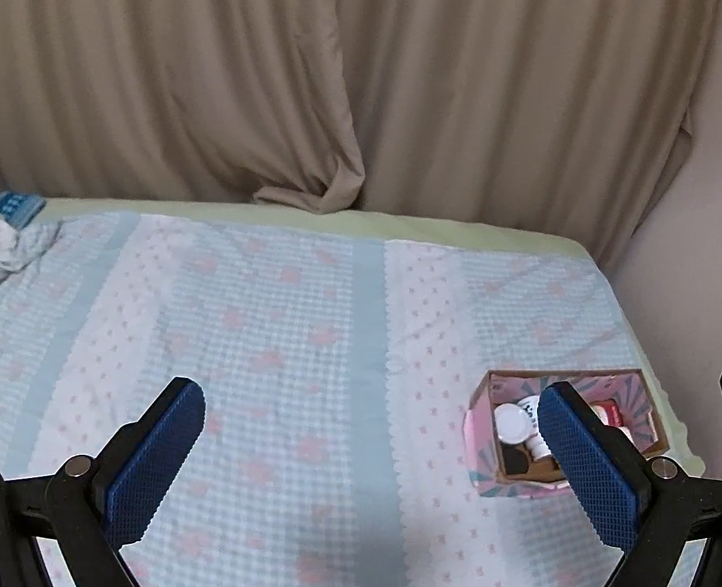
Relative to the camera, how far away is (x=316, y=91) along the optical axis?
2.492 ft

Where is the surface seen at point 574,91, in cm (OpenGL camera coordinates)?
(51.3, 48.1, -76.7)

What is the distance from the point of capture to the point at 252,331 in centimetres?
67.1

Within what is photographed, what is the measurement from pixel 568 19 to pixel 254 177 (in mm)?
857

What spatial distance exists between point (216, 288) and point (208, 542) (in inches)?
18.35

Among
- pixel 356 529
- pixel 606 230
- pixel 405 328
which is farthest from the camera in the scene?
pixel 606 230

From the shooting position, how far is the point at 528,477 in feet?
1.525

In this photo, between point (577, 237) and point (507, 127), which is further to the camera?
point (577, 237)

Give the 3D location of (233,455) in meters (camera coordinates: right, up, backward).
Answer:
(-0.181, -0.231, -0.512)

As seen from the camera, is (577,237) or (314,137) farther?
(577,237)

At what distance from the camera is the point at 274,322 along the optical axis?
69.5 cm

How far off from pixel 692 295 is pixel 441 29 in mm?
864

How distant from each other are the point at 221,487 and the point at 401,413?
0.293 meters

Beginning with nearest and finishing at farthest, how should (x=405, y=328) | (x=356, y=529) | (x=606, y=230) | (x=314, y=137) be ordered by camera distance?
(x=356, y=529), (x=405, y=328), (x=314, y=137), (x=606, y=230)

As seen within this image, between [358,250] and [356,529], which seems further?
[358,250]

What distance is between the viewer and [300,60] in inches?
29.07

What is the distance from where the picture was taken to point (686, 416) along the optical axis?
685mm

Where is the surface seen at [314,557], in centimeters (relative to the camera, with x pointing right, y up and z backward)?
(-6.1, -33.8, -42.5)

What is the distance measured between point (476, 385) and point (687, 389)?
0.595m

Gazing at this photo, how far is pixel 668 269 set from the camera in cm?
80.6

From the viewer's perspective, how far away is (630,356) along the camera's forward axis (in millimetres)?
702

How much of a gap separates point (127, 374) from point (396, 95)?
781mm

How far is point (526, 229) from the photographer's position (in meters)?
1.066
